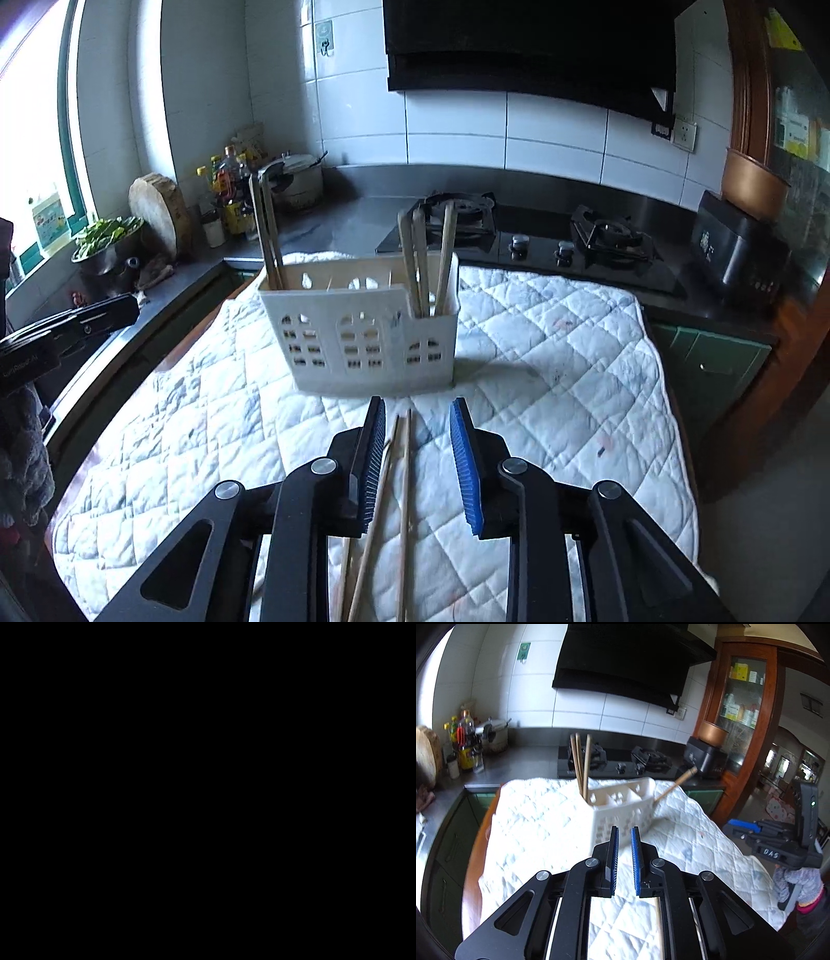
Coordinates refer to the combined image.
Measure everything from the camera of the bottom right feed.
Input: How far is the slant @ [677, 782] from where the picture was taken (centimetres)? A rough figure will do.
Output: The slant @ [677, 782] sits about 29 centimetres away.
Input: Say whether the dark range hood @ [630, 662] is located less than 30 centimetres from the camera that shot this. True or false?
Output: false
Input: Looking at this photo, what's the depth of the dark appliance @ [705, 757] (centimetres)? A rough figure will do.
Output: I'd estimate 96 centimetres.
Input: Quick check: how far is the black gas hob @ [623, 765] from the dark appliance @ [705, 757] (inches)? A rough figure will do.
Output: Approximately 23 inches.
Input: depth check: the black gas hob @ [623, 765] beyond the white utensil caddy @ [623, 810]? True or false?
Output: true
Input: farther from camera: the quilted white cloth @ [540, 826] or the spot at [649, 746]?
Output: That would be the spot at [649, 746].
